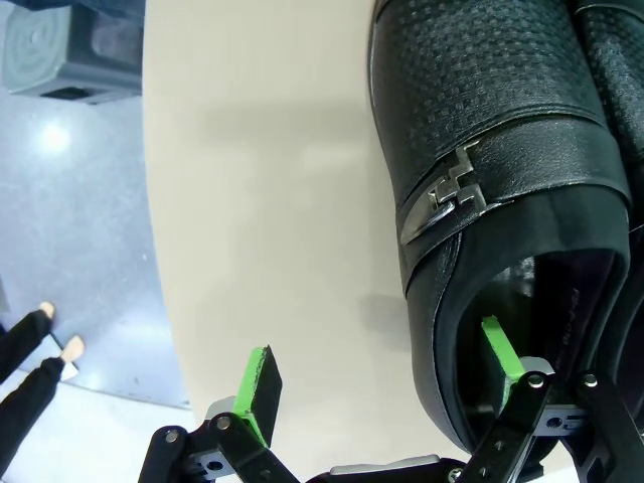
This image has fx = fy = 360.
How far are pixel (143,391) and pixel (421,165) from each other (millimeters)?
1645

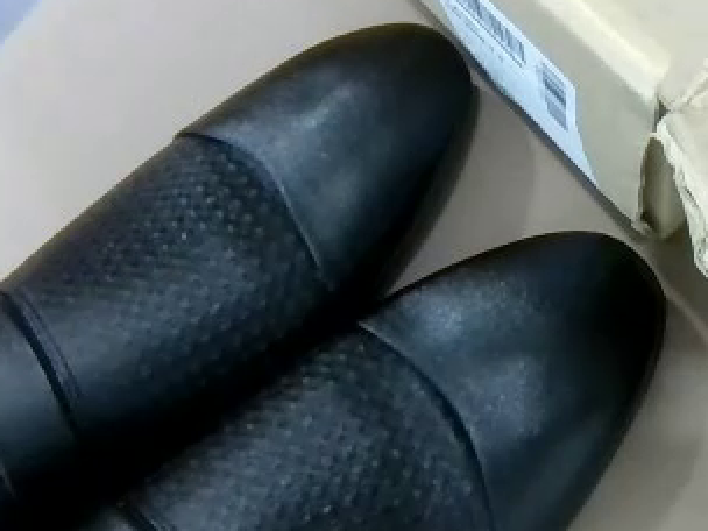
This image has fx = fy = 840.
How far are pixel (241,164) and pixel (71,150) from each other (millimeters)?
110

